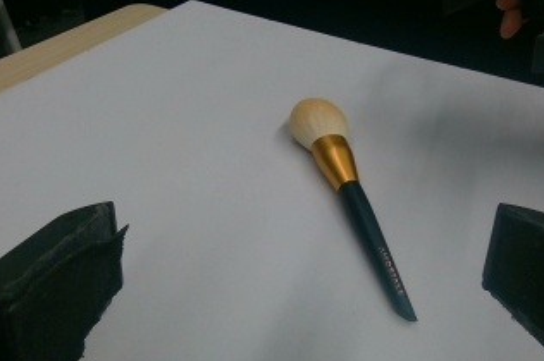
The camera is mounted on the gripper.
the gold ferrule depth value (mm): 270
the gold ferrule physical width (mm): 24
